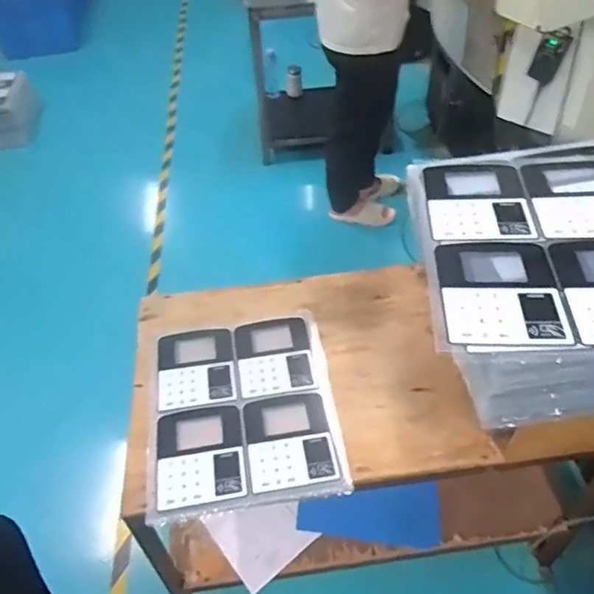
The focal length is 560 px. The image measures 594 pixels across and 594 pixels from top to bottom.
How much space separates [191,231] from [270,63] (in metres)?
0.90

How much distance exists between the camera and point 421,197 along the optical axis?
858 millimetres

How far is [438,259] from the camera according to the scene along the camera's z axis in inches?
30.33

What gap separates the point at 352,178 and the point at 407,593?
4.530 feet

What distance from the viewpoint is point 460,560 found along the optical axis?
127.7cm

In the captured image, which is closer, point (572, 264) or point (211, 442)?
point (572, 264)

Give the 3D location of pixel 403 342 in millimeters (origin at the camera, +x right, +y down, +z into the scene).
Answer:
(205, 87, 1079)

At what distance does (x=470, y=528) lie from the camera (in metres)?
1.17

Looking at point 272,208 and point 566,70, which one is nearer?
point 566,70

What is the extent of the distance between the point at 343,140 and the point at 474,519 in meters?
1.31

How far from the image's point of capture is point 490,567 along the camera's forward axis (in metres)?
1.26

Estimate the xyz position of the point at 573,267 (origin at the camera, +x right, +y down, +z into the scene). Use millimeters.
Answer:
(369, -40, 748)

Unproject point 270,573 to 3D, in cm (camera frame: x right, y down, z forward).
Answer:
(-5.5, 56.1, 113.8)

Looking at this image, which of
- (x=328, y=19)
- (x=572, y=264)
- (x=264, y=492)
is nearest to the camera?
(x=572, y=264)

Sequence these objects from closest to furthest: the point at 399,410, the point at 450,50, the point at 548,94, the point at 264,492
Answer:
the point at 264,492 < the point at 399,410 < the point at 548,94 < the point at 450,50

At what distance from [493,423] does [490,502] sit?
1.677ft

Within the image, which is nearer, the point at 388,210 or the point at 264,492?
the point at 264,492

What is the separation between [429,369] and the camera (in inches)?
40.60

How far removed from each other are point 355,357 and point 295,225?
48.19 inches

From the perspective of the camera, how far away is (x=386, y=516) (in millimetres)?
1187

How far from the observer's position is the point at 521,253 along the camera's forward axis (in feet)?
2.52

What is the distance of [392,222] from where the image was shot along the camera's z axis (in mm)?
2112

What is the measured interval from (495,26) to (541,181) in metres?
0.96
